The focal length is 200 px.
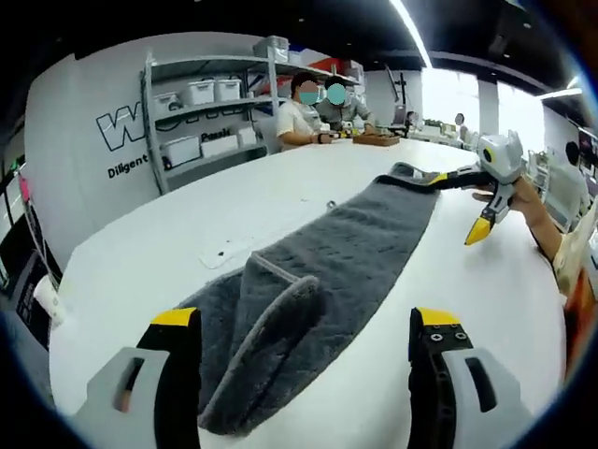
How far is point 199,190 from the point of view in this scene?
646 millimetres

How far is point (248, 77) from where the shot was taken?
2.297 metres

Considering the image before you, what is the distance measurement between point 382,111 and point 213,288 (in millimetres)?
6395

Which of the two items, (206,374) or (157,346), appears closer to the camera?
(157,346)

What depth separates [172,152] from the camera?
64.50 inches

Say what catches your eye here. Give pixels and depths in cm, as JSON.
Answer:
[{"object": "white table", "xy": [168, 243], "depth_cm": 34.7}]

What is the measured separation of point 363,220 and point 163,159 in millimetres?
2216

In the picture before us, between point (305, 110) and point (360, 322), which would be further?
point (305, 110)

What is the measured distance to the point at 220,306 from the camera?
19.8 cm

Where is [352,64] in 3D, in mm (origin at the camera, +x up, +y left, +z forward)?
(4117, -1288, 3750)

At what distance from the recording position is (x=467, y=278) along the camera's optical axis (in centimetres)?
19.6

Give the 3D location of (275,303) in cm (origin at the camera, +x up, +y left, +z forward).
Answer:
(-6.4, 2.2, 14.9)

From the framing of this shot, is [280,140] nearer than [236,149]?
Yes

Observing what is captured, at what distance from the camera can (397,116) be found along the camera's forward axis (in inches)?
71.56

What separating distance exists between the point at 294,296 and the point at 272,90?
2565 millimetres

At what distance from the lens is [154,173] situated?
5.953 feet

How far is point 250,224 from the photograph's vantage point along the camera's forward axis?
38.4cm

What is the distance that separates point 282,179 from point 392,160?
504 mm
